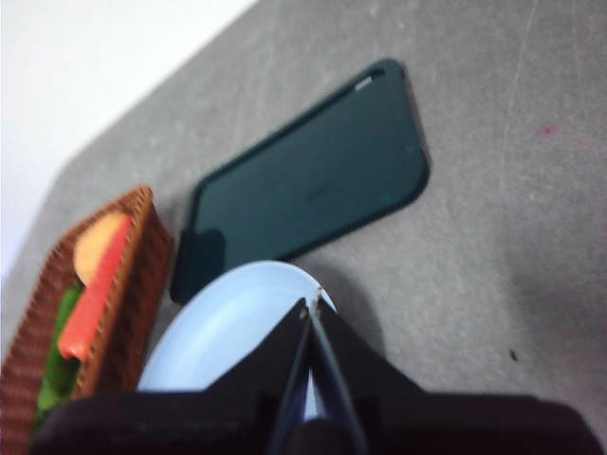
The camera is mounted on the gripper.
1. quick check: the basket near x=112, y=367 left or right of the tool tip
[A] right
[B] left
B
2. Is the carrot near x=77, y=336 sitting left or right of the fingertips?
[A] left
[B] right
A
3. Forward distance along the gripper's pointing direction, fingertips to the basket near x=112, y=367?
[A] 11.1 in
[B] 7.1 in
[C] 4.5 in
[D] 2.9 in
B
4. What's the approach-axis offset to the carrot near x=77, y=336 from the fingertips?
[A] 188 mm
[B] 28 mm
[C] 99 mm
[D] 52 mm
A
